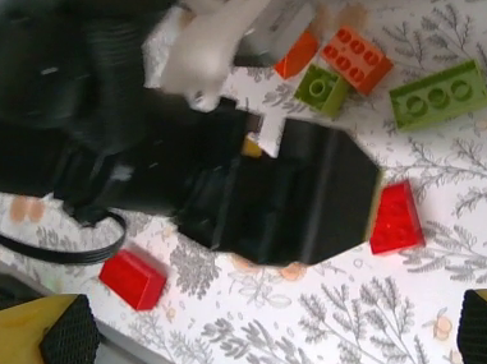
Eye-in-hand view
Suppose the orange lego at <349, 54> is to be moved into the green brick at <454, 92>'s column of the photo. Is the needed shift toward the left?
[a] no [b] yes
a
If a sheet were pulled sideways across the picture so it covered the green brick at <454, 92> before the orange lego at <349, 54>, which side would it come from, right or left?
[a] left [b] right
b
